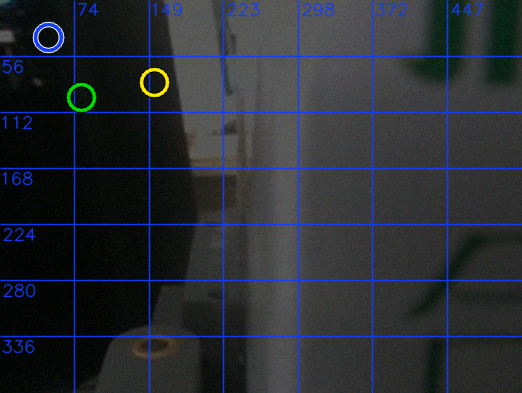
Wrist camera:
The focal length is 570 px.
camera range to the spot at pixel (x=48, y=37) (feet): 5
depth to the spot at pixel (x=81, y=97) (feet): 5
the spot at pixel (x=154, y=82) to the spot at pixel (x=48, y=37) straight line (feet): 1
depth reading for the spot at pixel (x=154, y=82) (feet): 5
